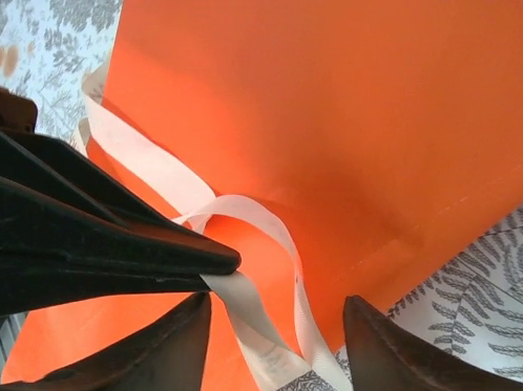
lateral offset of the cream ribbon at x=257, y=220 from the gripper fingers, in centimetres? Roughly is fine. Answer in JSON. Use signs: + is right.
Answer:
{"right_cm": -1}
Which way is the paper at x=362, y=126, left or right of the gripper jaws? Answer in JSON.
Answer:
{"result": "right"}
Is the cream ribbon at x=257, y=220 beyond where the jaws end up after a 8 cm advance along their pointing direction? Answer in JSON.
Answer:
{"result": false}
